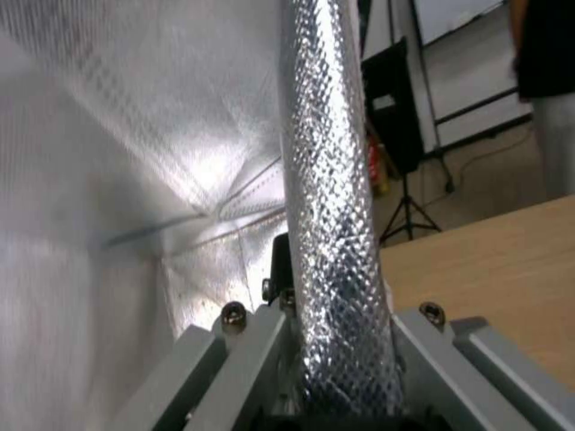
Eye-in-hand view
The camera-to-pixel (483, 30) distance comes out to 2.22 m.
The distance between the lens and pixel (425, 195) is 2.31 m.
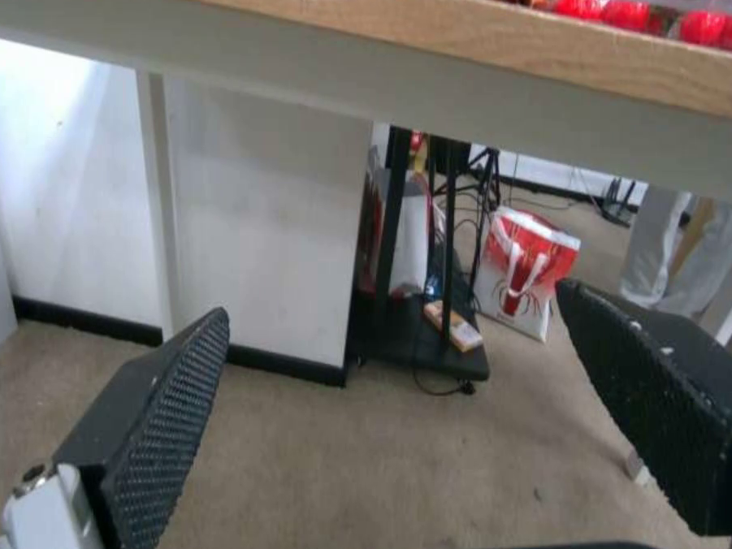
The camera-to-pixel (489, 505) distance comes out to 0.90 m.
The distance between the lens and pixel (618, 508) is 0.96 m.
